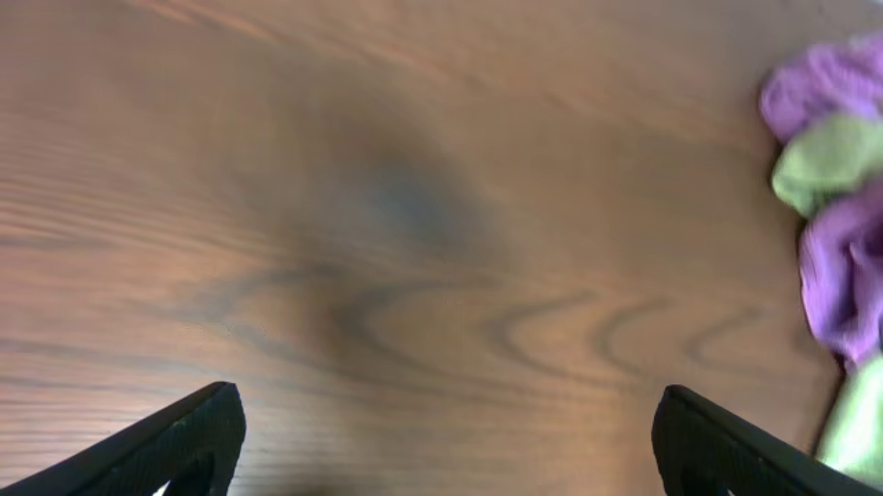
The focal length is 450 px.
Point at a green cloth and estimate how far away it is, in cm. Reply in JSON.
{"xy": [832, 157], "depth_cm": 45.6}
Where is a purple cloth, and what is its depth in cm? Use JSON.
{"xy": [842, 243], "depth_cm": 47.9}
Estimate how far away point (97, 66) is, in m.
0.306
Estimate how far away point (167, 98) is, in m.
0.315
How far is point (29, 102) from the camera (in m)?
0.287
